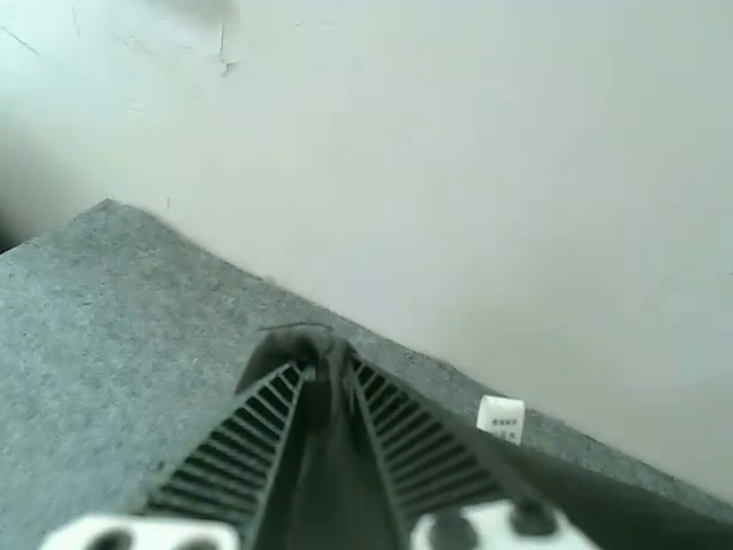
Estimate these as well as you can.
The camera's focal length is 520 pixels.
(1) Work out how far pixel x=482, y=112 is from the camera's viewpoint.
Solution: 338mm
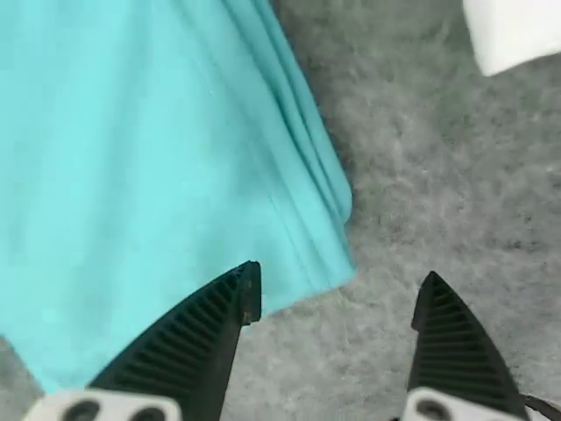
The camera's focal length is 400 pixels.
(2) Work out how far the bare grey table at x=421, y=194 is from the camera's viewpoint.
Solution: 168mm
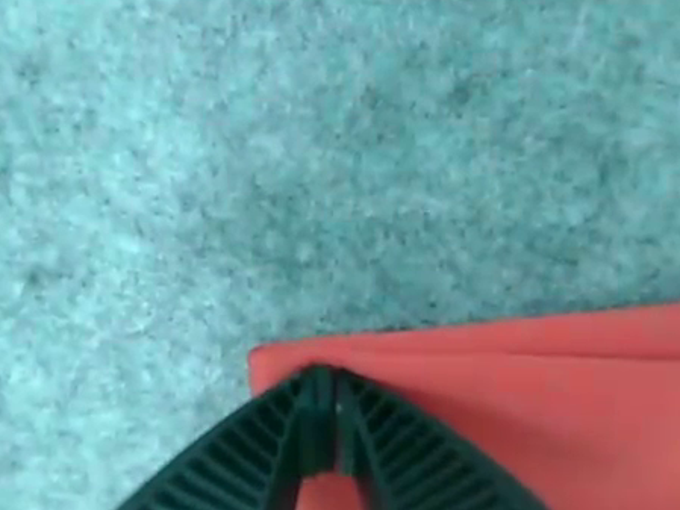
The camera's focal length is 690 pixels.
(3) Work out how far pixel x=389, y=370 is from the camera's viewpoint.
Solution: 128mm
